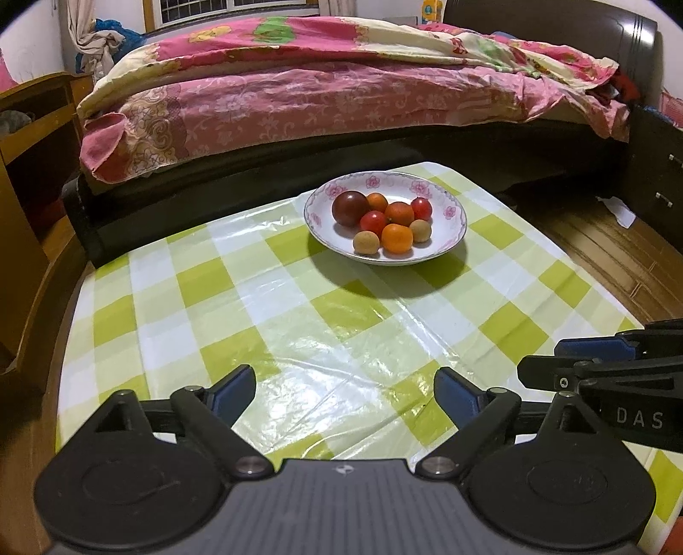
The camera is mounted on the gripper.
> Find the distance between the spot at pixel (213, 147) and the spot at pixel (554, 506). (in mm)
It's about 434 millimeters.
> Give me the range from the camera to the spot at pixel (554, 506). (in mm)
Estimated at 39 millimeters.
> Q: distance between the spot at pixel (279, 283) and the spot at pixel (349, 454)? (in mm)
About 179 millimeters.
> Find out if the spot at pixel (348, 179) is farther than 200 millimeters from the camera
yes
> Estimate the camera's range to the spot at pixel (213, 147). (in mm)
The depth is 348 millimeters.
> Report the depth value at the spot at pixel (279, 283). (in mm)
312 millimeters.
